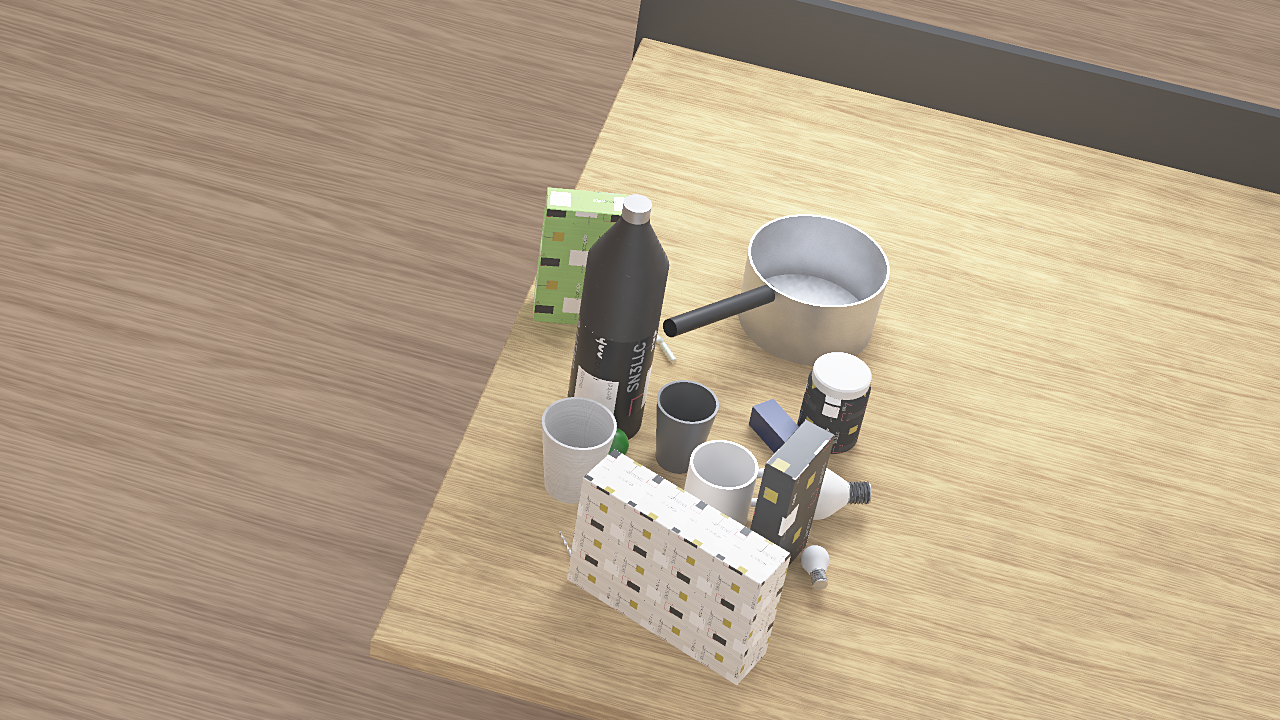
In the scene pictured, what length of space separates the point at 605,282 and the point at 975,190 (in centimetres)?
77.5

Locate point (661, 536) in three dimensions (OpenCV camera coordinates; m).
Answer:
(0.021, 0.175, 2.143)

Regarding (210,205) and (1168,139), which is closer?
(1168,139)

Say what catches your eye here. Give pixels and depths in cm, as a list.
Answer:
- bottle (620,316): 229.8 cm
- jar (837,398): 239.9 cm

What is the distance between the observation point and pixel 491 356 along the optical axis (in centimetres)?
380.4

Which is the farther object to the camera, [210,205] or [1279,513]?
[210,205]

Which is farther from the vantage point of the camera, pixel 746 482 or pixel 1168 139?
pixel 1168 139

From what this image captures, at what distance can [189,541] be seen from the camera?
11.161ft

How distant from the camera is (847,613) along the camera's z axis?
2.29 metres

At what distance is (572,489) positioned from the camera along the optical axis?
233.3 centimetres

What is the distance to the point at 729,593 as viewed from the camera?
6.976 feet

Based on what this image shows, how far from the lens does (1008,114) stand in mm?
2970

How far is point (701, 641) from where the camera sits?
7.189ft

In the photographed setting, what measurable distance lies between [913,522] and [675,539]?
14.85 inches

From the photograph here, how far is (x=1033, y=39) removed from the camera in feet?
15.69

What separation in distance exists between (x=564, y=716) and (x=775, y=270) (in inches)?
35.68

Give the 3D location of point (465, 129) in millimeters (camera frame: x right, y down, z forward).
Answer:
(-345, -456, 4280)

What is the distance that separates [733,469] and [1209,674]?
0.55 m
